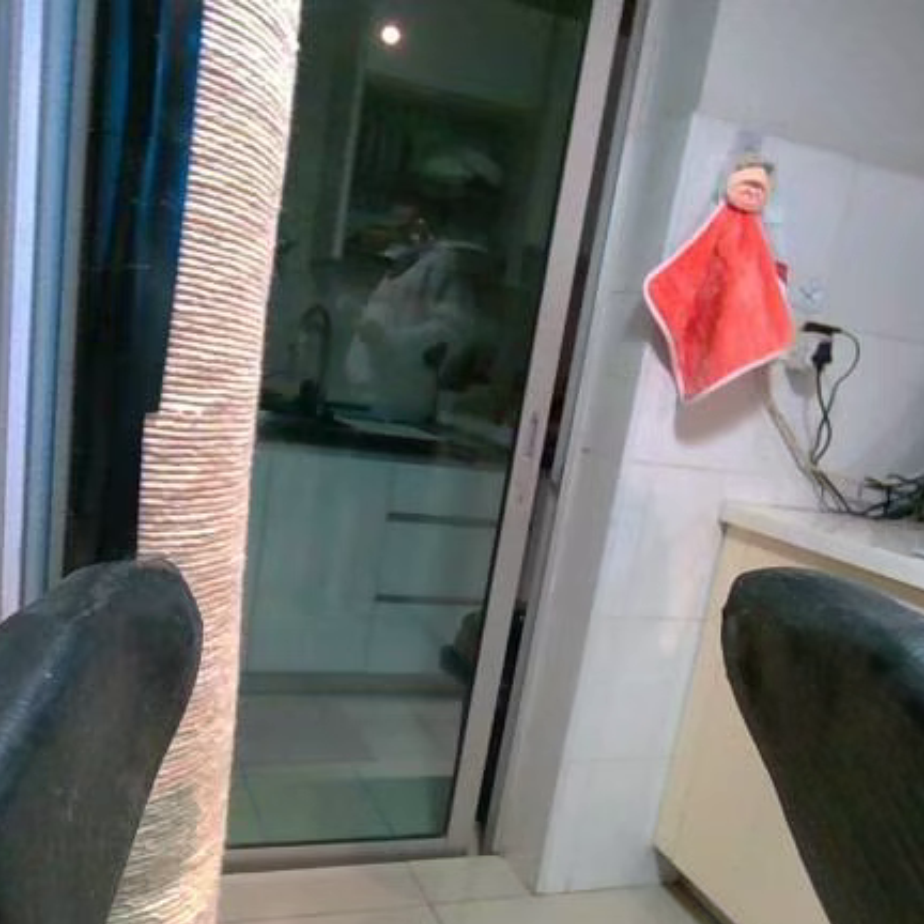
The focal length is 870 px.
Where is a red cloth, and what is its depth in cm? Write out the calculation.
Position in the image: (715, 298)
Endpoints: (658, 319), (779, 276)
Apparent span = sqrt((779 - 658)^2 + (319 - 276)^2) = 128 px
Actual span: about 17.0 cm
Distance from the camera = focal length * actual span / apparent span = 870 * 17.0 / 128 = 115.5 cm
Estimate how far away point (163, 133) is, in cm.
13.6
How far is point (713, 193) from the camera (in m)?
1.185
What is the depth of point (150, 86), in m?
0.133
